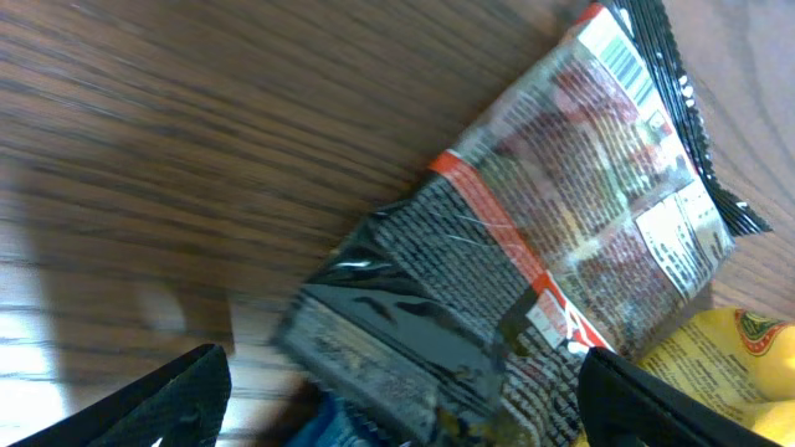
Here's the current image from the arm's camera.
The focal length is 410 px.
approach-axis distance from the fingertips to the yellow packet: 2.4 cm
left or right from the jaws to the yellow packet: right
